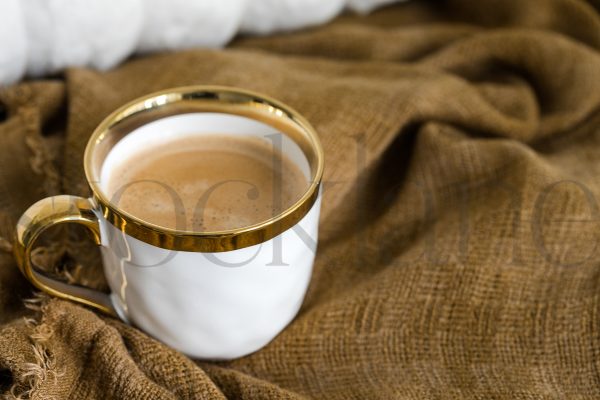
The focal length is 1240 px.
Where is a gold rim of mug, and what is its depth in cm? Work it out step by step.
Location: (224, 106)
Opposite edges: (88, 180), (322, 152)
Size in the image = √((322 − 88)² + (180 − 152)²) = 236 px
Actual size ≈ 9.1 cm
Distance = focal length × actual size ÷ size in the image = 1240 × 9.1 ÷ 236 = 47.8 cm
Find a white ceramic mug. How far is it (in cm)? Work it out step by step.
Location: (182, 260)
Opposite edges: (23, 215), (314, 245)
Size in the image = √((314 − 23)² + (245 − 215)²) = 293 px
Actual size ≈ 11.0 cm
Distance = focal length × actual size ÷ size in the image = 1240 × 11.0 ÷ 293 = 46.6 cm
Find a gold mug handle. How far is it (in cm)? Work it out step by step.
Location: (44, 222)
Opposite edges: (42, 199), (78, 302)
Size in the image = √((78 − 42)² + (302 − 199)²) = 109 px
Actual size ≈ 4.0 cm
Distance = focal length × actual size ÷ size in the image = 1240 × 4.0 ÷ 109 = 45.5 cm
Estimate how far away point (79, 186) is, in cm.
52.3
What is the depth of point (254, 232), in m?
0.441
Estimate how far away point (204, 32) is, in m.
0.603
